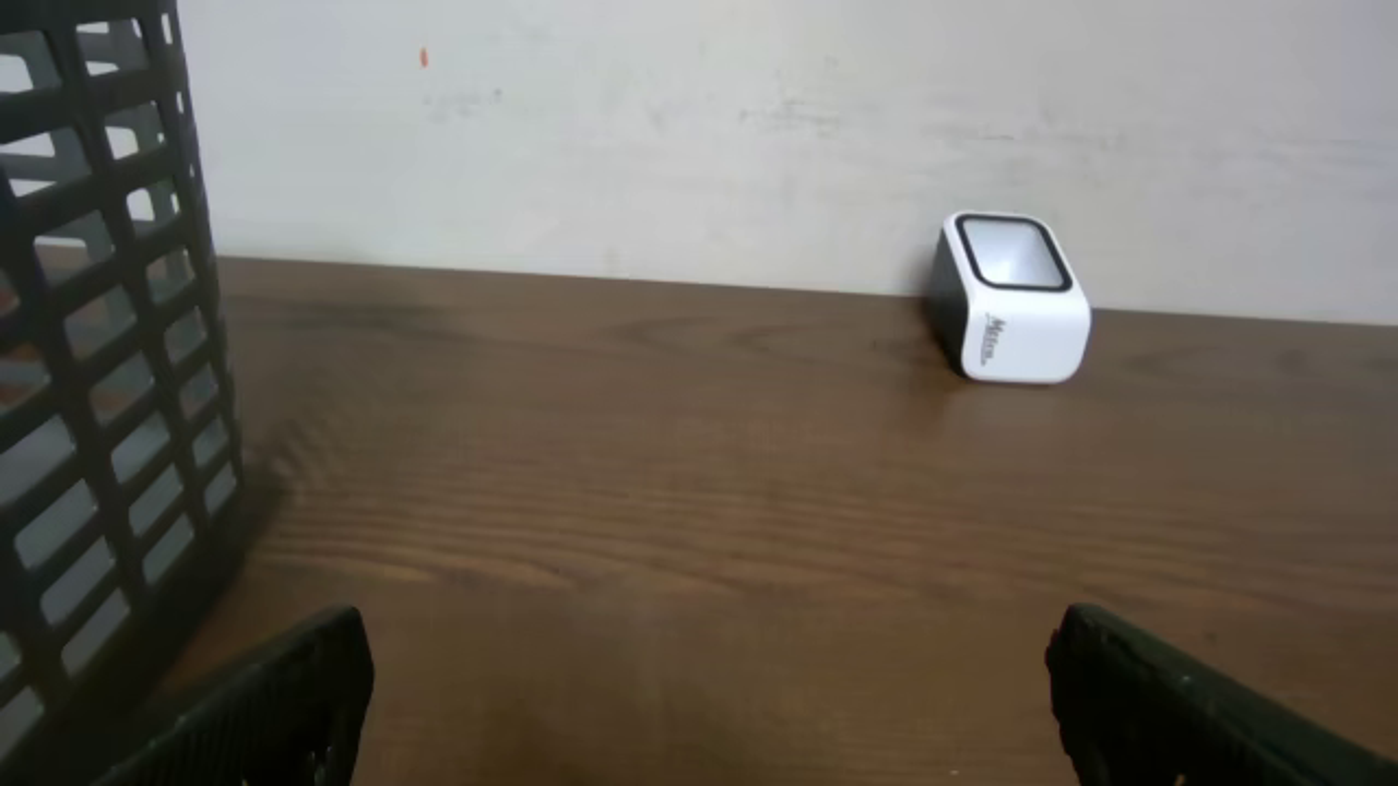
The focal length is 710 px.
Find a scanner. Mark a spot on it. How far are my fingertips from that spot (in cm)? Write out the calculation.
Where the fingertips would meet: at (696, 645), depth: about 9.5 cm
Scanner: at (1010, 295), depth: about 47.5 cm
Forward = object depth - fingertip depth = 47.5 - 9.5 = 38.0 cm
Right of the fingertips: about 20.7 cm
Down from the fingertips: about -10.0 cm
Distance = sqrt(forward^2 + right^2 + down^2) = sqrt(38.0^2 + 20.7^2 + (-10.0)^2) = 44.4 cm
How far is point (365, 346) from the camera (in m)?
0.48
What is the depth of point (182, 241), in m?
0.25
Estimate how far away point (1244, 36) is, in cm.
52.0
